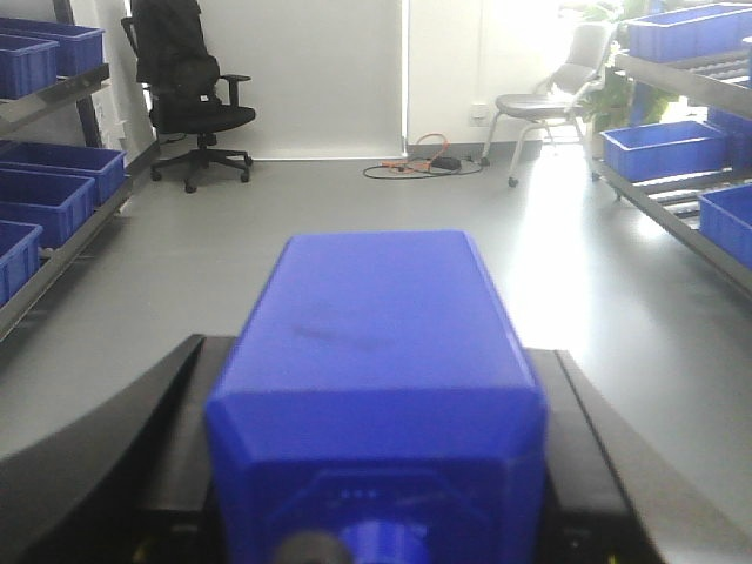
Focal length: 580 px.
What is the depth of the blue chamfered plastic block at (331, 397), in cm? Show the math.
True size: about 4.2 cm
Endpoints: (209, 397), (544, 397)
Size in the image = 544 - 209 = 335 px
Distance from the camera = focal length * true size / size in the image = 580 * 4.2 / 335 = 7.3 cm
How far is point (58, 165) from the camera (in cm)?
252.7
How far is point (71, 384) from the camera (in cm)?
172.5
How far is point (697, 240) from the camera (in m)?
2.061
